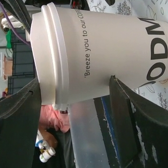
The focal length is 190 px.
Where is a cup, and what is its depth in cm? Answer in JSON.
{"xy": [103, 55], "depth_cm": 13.9}
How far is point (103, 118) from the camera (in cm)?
37.3
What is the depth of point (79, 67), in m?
0.13
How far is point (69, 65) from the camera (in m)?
0.13
